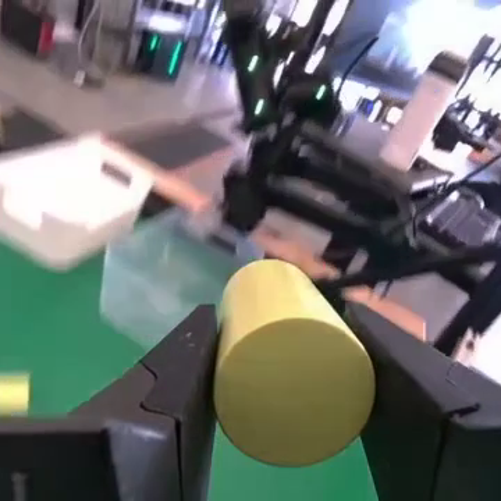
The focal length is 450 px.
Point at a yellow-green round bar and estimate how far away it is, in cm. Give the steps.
Location: (290, 365)
Edge pixels: (216, 359), (371, 368)
Span in pixels = sqrt((371 - 216)^2 + (368 - 359)^2) = 155 px
True span ≈ 2.8 cm
Distance = focal length * true span / span in pixels = 450 * 2.8 / 155 = 8.1 cm
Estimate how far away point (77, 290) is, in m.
0.541
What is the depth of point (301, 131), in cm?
62.6
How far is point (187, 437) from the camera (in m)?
0.068
